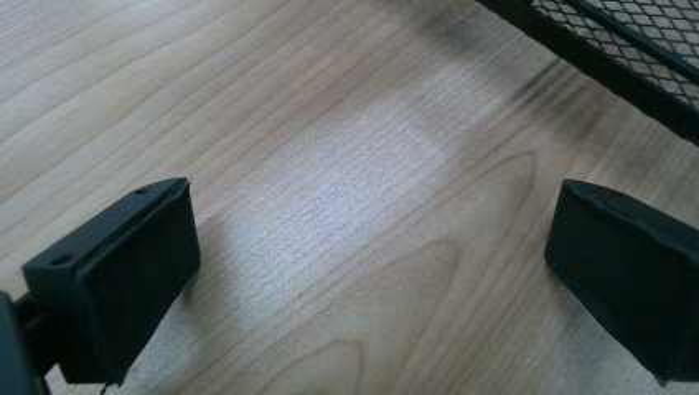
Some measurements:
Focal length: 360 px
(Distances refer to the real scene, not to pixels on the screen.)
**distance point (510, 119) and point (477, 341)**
3.5 inches

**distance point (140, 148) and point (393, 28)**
4.7 inches

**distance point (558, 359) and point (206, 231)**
5.0 inches

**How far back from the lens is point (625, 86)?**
4.7 inches

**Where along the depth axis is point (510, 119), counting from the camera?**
5.9 inches

